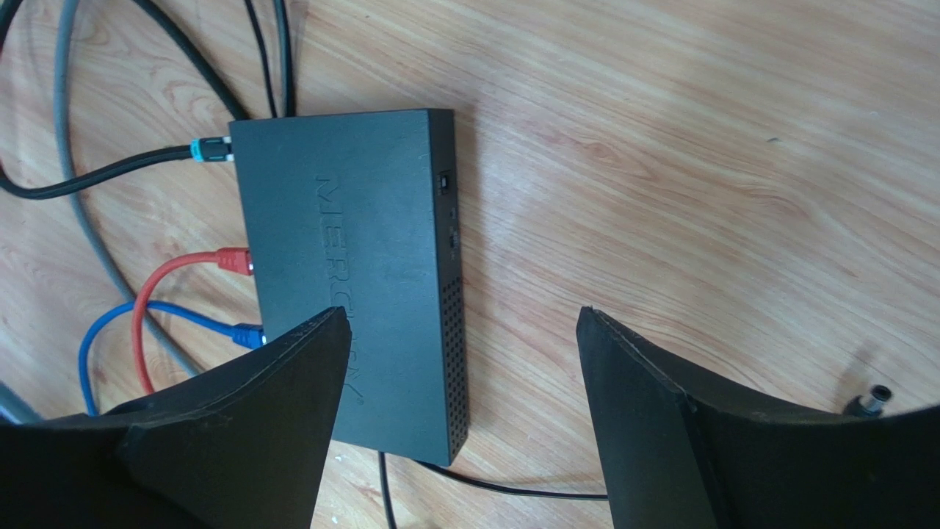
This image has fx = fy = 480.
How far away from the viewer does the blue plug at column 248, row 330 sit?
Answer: I'd say 25.9 centimeters.
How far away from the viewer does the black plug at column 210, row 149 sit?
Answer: I'd say 22.8 centimeters.
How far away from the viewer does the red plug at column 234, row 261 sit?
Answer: I'd say 24.6 centimeters.
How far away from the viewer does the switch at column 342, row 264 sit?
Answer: I'd say 21.0 centimeters.
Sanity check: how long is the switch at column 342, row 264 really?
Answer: 15.7 centimeters end to end.
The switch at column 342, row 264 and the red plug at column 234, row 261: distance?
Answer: Close to 7.5 centimeters.
